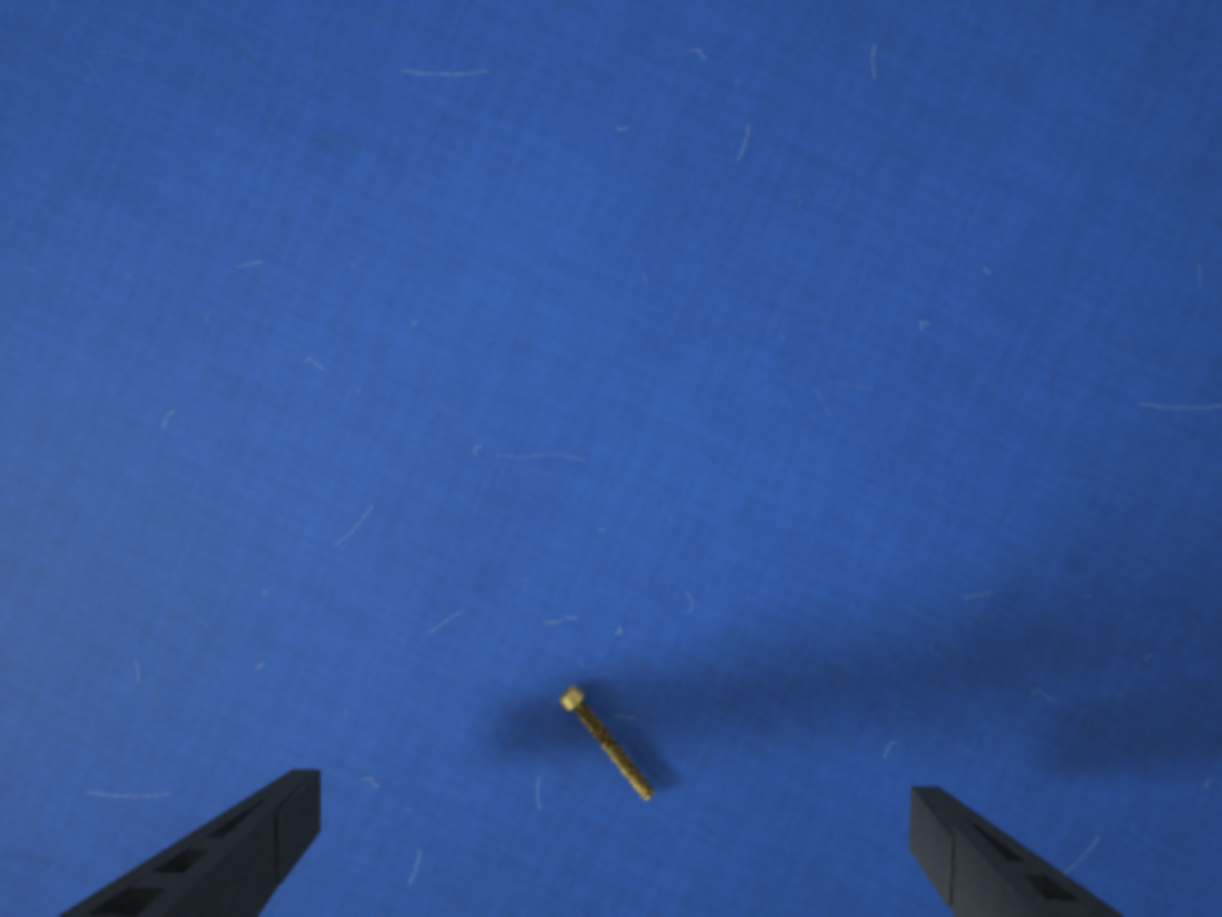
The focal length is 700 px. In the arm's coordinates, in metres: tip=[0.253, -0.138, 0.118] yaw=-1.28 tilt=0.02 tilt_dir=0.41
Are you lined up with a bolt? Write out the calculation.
Bolt: at (606, 740)
Going straight down, the gripper lands at: (614, 761)
Error right in the picture ≈ -0.002 m
Error up in the picture ≈ 0.006 m
Picture right, in the arm's axes = (cos(yaw), sin(yaw)) = (cos(-1.28), sin(-1.28)) = (0.287, -0.958)
Picture up, in the arm's axes = (-sin(yaw), cos(yaw)) = (0.958, 0.287)
Move = error right × picture right + error up × picture up = -0.002 × (0.287, -0.958) + 0.006 × (0.958, 0.287) = (0.005, 0.004) m
Goal = tip + move = (0.253, -0.138) + (0.005, 0.004) = (0.258, -0.134) m
Distance to move = √(0.005² + 0.004²) = 0.006 m
Lined up (within 0.02 m)? 0.006 < 0.02, so yes
